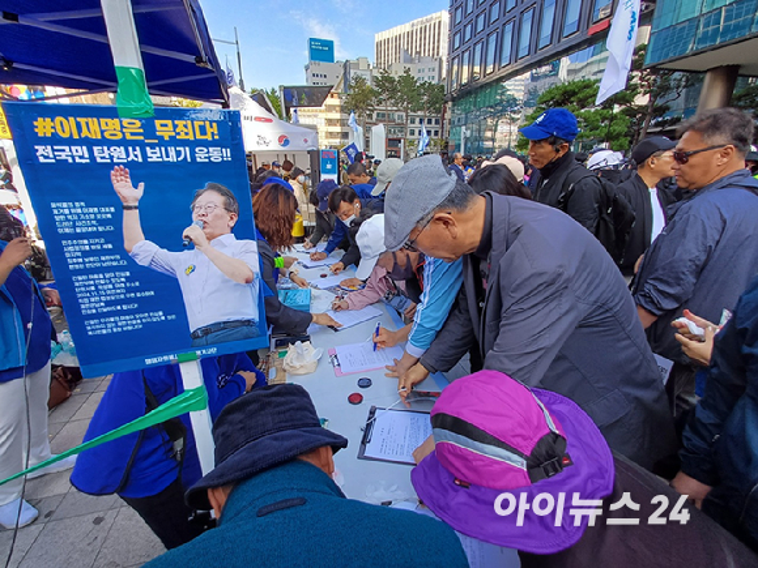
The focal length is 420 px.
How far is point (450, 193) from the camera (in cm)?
93.8
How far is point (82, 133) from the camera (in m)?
0.735
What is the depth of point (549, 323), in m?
0.861
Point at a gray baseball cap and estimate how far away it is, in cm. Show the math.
Pixel: (414, 197)
Opposite edges: (384, 244), (441, 158)
Size in pixels = √((441 − 384)² + (244 − 158)²) = 103 px
True size ≈ 22.8 cm
Depth = focal length × true size ÷ size in pixels = 420 × 22.8 ÷ 103 = 93.0 cm
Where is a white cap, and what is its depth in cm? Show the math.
Pixel: (370, 244)
Opposite edges: (363, 278), (375, 216)
Size in pixels = √((375 − 363)² + (278 − 216)²) = 63 px
True size ≈ 27.3 cm
Depth = focal length × true size ÷ size in pixels = 420 × 27.3 ÷ 63 = 182.0 cm
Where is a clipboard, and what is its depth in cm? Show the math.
Pixel: (371, 432)
Opposite edges: (366, 458), (397, 409)
Size in pixels = √((397 − 366)² + (458 − 409)²) = 58 px
True size ≈ 16.1 cm
Depth = focal length × true size ÷ size in pixels = 420 × 16.1 ÷ 58 = 116.6 cm
